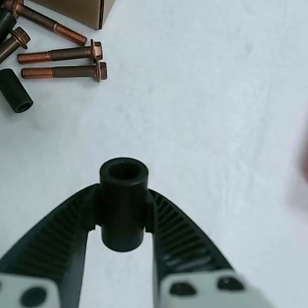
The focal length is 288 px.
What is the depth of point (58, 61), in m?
0.262
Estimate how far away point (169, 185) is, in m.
0.259
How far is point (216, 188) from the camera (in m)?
0.264
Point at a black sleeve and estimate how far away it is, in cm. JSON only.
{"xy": [124, 186], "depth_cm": 11.9}
